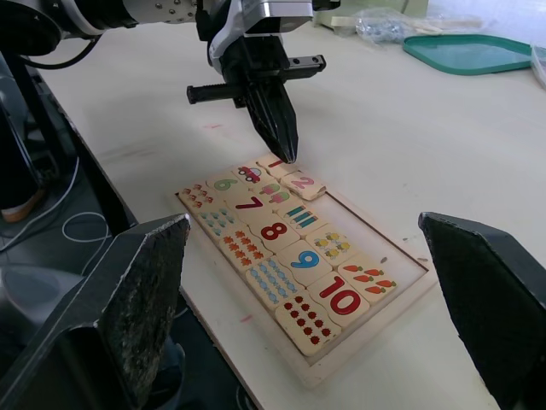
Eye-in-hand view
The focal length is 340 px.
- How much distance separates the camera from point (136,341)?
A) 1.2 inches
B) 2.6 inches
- B
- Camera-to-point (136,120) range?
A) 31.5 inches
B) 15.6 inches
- B
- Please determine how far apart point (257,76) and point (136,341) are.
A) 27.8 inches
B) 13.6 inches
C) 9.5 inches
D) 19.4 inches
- C
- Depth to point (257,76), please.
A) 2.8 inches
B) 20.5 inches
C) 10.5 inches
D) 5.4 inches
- C
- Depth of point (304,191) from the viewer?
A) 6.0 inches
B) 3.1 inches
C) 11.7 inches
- C
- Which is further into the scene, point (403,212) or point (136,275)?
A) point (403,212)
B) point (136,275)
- A
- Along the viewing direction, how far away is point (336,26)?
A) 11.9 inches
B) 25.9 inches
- B
